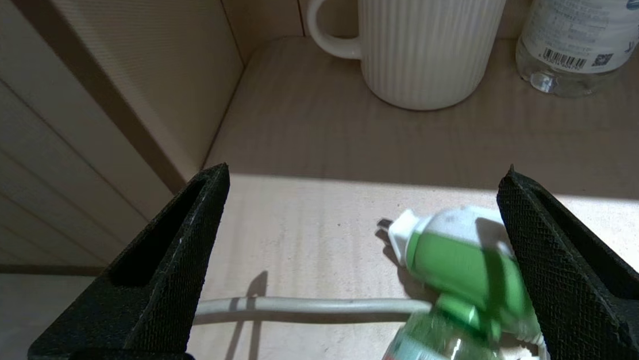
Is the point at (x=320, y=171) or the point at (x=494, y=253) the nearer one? the point at (x=494, y=253)
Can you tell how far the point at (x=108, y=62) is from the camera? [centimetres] 18 cm
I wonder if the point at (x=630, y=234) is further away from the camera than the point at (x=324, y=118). no
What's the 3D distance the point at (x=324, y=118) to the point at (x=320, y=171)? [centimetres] 5 cm
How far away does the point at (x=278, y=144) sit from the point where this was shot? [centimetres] 26 cm
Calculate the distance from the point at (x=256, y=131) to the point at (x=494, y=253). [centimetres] 18 cm
